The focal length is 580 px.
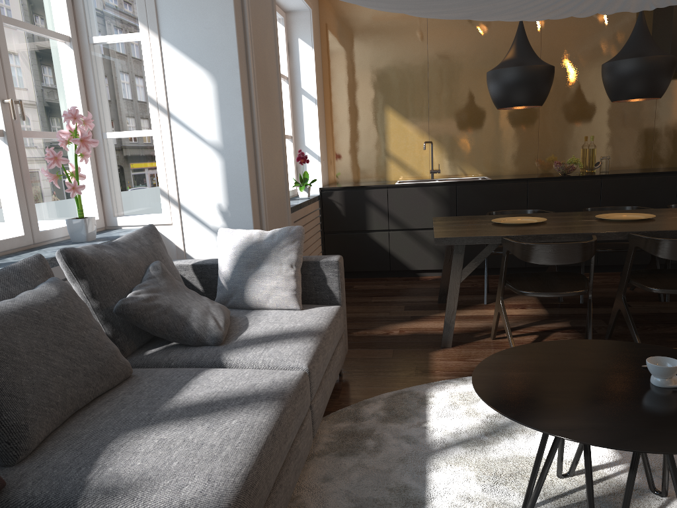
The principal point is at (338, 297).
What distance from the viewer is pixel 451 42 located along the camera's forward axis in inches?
224

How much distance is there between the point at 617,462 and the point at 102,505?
1802 millimetres

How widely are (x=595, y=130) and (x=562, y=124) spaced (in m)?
0.32

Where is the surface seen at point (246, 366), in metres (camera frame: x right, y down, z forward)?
(-0.36, 0.27, 2.28)

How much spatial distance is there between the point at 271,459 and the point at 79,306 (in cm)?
90

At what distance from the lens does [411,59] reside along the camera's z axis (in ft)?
19.0

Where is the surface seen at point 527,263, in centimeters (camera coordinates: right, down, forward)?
(175, -32, 543)

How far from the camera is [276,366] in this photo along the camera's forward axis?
2265 millimetres

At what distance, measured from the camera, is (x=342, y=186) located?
5.49 metres

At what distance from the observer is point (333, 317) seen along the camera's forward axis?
2908 millimetres

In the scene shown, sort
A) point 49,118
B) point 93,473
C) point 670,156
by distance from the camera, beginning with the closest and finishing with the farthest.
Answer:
point 93,473, point 670,156, point 49,118

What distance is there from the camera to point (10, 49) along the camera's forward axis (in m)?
40.6

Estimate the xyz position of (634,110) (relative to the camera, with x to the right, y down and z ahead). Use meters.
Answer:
(2.84, -1.80, 5.62)

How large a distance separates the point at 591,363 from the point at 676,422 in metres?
0.44

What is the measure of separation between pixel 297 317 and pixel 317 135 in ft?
10.7

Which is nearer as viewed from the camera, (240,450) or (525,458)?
(240,450)

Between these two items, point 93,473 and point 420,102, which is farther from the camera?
point 420,102

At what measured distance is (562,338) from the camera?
3.63 m

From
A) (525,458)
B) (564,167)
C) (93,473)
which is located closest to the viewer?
(93,473)

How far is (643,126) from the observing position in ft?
18.5

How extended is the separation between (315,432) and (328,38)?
15.5ft

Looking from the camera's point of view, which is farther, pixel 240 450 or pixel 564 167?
pixel 564 167

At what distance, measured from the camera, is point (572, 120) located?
5.72 m
